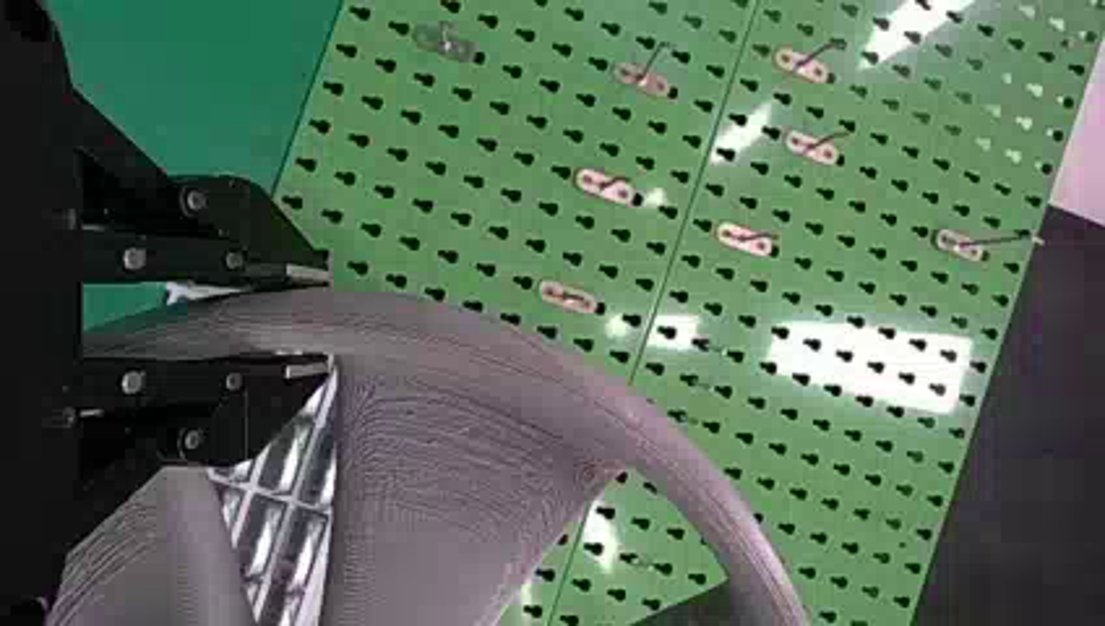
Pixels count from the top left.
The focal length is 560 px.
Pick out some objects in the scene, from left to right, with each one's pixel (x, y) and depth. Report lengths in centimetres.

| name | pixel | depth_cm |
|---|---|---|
| metal pegboard hook | [441, 37] | 68.2 |
| metal pegboard hook | [556, 293] | 70.5 |
| metal pegboard hook | [613, 189] | 71.0 |
| metal pegboard hook | [645, 79] | 71.4 |
| green pegboard | [731, 209] | 72.9 |
| metal pegboard hook | [731, 236] | 72.8 |
| metal pegboard hook | [803, 66] | 73.9 |
| metal pegboard hook | [819, 149] | 74.1 |
| metal pegboard hook | [949, 241] | 76.0 |

